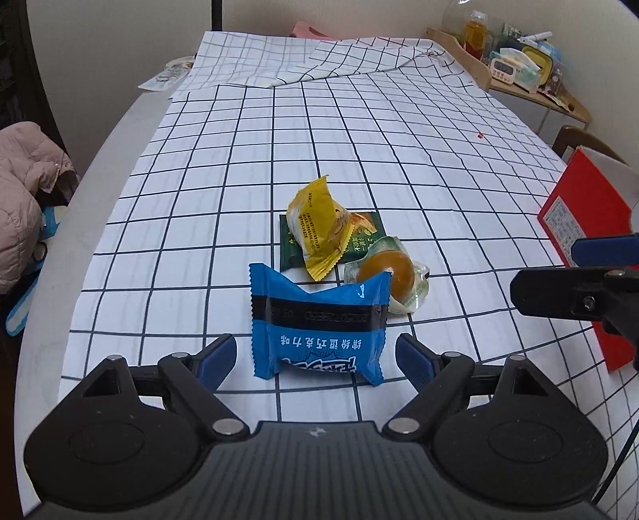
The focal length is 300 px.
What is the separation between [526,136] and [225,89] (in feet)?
1.827

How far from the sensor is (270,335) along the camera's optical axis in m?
0.159

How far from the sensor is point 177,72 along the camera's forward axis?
0.494 meters

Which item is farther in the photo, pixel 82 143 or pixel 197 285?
pixel 82 143

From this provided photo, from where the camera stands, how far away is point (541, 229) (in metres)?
0.274

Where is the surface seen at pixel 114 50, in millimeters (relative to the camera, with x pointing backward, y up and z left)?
(-538, 626, 588)

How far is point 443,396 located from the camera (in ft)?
0.232

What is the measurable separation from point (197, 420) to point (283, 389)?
0.114 m

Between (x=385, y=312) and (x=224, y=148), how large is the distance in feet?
0.853

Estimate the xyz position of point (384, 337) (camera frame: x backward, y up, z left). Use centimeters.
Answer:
(-18.2, -4.5, -4.3)

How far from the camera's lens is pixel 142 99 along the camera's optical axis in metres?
0.427

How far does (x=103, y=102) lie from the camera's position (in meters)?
0.653

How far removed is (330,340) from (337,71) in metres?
0.547

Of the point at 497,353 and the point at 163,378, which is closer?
the point at 163,378

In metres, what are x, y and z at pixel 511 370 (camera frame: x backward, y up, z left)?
(-0.077, -0.033, -0.062)

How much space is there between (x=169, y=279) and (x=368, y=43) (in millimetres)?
755

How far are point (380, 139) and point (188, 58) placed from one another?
0.561 meters

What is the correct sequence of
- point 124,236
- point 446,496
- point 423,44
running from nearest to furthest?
1. point 446,496
2. point 124,236
3. point 423,44

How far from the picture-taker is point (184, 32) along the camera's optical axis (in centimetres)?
57.7

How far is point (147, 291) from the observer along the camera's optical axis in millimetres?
201

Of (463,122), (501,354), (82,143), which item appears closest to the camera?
(501,354)

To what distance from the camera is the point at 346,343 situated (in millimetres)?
155

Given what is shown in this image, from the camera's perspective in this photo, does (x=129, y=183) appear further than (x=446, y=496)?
Yes
